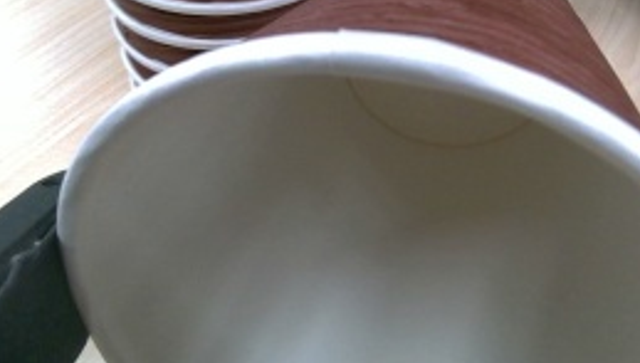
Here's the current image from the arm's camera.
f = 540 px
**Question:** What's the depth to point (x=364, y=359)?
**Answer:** It's roughly 9 cm from the lens.

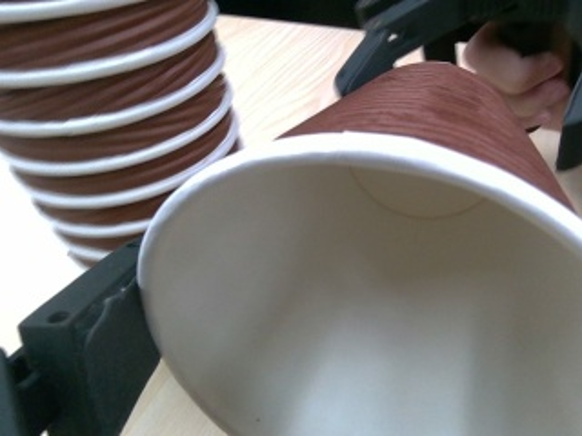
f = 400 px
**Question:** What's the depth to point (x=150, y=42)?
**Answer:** It's roughly 12 cm from the lens.

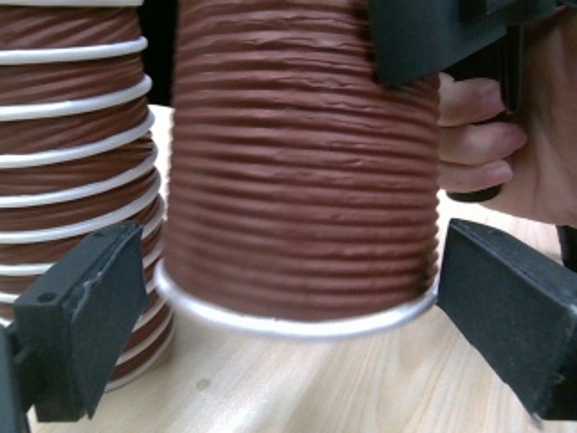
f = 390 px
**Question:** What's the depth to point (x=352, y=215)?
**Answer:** It's roughly 9 cm from the lens.

